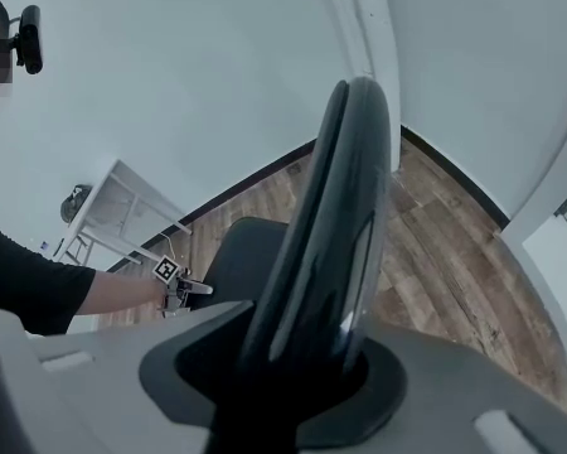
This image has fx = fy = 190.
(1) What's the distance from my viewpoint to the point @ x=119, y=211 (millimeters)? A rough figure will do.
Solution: 1001
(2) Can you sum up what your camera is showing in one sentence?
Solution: A large dark gripper finger fills the middle of my view, with a person's arm, a white table and a wood-look floor in the room behind it.
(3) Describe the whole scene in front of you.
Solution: I see a room with pale walls, dark skirting and a brown wood-look floor, with a dark gripper finger rising in front of my camera. On the left, a person in a black sleeve reaches in near a device with a black and white square marker. A white table stands behind the arm, and a black camera-like object is in the top left corner.
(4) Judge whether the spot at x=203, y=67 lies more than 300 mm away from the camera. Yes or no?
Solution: Yes
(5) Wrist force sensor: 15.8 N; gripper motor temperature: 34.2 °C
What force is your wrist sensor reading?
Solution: 15.8 N
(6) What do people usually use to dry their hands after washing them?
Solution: A towel
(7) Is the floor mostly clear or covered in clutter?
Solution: The part of the floor I can see is mostly clear.
